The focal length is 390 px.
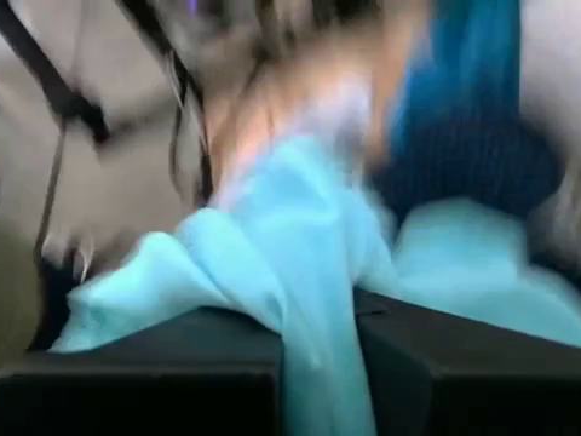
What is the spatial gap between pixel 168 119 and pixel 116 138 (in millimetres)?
149

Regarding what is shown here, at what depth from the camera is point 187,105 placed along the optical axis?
32.90 inches

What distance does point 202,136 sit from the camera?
810mm

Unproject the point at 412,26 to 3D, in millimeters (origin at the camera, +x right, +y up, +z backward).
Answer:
(226, 360, -757)

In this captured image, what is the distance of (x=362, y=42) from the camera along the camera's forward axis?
0.780m

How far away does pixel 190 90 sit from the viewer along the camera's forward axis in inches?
32.90

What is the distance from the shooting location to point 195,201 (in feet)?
2.347

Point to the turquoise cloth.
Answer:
[316, 291]

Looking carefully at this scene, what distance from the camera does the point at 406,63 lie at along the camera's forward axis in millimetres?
708

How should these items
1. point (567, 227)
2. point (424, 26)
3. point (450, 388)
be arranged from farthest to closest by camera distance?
point (424, 26) > point (567, 227) > point (450, 388)

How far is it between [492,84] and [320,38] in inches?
17.02

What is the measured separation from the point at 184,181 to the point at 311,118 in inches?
10.65

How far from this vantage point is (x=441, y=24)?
0.591m

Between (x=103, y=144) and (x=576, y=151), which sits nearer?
(x=576, y=151)

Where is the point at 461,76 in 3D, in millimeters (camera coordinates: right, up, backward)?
(223, 185, -533)

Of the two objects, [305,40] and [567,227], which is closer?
[567,227]

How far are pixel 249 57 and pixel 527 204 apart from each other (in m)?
0.669

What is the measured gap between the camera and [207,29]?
827 mm
